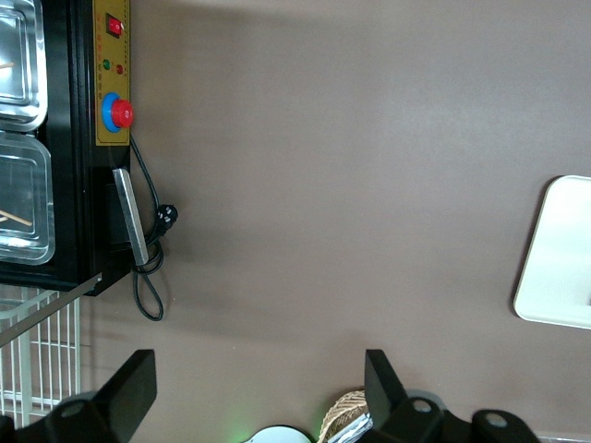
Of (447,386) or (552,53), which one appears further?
(447,386)

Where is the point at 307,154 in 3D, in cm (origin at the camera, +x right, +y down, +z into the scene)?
(1.6, -11.7, 58.5)

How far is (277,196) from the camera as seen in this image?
0.603 meters

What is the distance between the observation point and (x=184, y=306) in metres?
0.663

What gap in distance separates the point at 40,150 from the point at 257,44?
0.342m

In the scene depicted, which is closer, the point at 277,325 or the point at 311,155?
the point at 311,155

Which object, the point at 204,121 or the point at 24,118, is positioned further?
the point at 204,121

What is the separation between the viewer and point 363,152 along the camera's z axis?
58.0 cm

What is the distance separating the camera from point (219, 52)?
22.09 inches

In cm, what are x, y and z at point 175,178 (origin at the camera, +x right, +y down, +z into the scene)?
(-20.8, -8.1, 60.8)

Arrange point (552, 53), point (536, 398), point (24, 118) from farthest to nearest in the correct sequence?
point (536, 398) > point (552, 53) > point (24, 118)

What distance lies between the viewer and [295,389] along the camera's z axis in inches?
26.88

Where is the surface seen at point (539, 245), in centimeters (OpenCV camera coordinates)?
(40.0, 3.1, 58.9)

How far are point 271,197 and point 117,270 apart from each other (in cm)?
27.8

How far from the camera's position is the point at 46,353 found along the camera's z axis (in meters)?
0.699

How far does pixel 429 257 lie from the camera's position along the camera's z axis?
2.002ft

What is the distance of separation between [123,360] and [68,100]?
0.490m

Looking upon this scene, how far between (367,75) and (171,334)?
1.888ft

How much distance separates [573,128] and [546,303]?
28.9 centimetres

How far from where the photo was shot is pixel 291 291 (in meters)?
0.640

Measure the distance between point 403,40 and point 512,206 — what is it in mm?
318

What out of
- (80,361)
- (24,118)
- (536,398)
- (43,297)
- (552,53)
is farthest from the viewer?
(80,361)

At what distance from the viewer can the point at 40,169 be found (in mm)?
474
